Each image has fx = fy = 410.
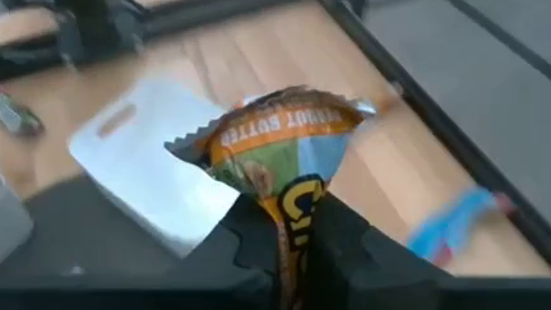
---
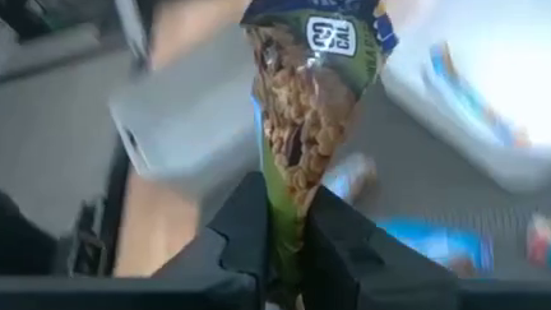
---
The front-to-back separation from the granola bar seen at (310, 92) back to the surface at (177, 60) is 15.2 inches.
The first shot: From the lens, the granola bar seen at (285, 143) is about 3.2 inches away.
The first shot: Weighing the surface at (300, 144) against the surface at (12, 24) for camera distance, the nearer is the surface at (300, 144).
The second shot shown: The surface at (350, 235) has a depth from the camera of 2.8 inches.
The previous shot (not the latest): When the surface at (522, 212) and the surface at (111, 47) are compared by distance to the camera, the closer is the surface at (522, 212).
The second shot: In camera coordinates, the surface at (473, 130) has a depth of 14.2 inches.
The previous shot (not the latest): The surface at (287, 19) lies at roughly 26.4 inches from the camera.
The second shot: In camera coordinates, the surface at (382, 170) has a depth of 16.3 inches.
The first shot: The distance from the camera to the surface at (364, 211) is 18.3 inches.
